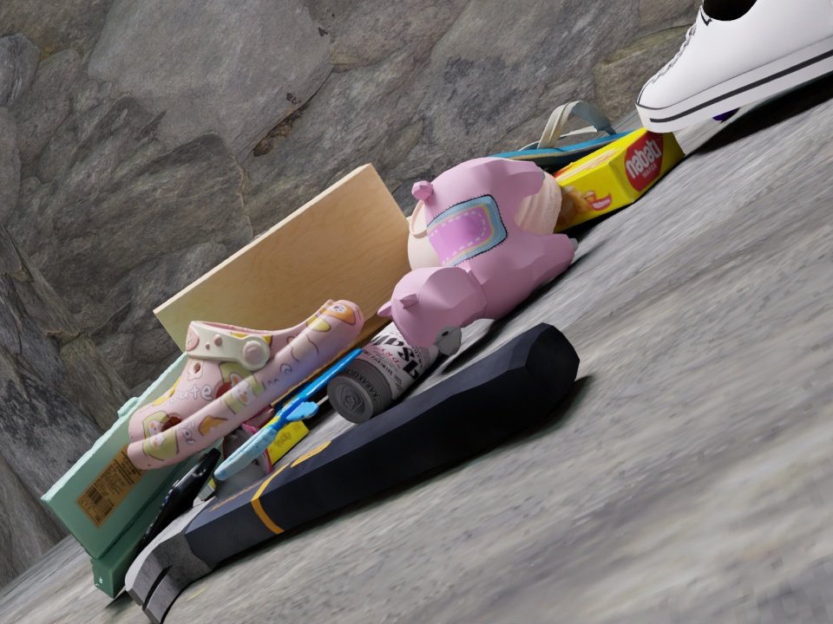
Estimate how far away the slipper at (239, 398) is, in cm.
56.5
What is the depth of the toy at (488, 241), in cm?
56.6
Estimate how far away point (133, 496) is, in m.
0.61
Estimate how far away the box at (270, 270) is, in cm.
80.4
